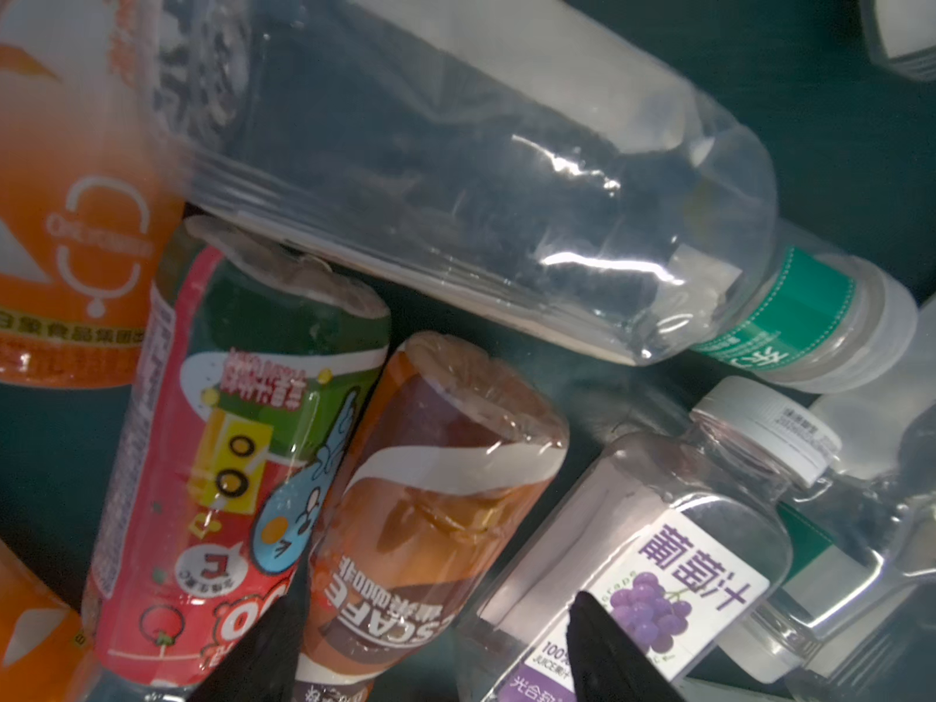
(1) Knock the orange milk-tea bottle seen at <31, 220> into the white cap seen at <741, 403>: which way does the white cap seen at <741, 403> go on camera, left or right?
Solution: Right
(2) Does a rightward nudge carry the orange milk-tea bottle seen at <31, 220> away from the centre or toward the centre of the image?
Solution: Toward the centre
